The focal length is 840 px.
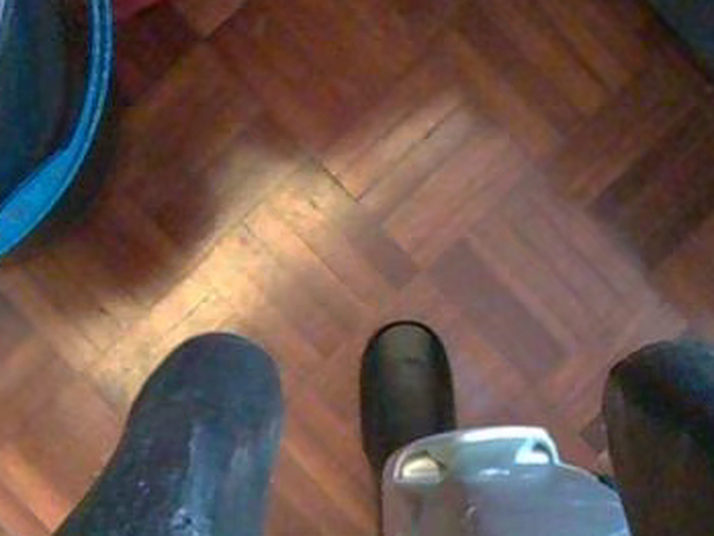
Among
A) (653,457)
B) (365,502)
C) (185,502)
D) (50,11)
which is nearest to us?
(185,502)

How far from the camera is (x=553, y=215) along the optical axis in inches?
25.86

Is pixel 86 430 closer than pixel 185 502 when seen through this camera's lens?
No

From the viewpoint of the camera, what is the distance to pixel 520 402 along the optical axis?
2.121 ft

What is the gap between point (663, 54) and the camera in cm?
66.3

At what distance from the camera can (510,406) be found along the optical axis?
2.121 ft

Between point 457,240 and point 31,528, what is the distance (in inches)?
15.84

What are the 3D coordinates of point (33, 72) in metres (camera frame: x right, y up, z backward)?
(-0.164, 0.099, -0.437)

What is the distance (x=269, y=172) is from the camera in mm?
662

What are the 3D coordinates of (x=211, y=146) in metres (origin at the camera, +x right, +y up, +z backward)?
(-0.113, 0.094, -0.663)

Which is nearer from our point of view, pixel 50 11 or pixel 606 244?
pixel 50 11

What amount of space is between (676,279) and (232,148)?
364 mm

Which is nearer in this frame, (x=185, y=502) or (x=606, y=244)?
(x=185, y=502)

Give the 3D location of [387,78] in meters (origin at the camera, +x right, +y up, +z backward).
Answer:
(0.025, 0.147, -0.666)

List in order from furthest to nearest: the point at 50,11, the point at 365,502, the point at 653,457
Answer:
the point at 365,502
the point at 50,11
the point at 653,457

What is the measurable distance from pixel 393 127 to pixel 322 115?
2.24 inches

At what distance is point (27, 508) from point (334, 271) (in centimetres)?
30.3

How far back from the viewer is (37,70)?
1.454 feet

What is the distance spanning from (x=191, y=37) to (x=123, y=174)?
11.9 cm

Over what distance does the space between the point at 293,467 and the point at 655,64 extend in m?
0.427

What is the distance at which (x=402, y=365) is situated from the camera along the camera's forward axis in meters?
0.617

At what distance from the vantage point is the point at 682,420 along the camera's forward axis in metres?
0.081

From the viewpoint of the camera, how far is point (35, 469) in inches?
25.48
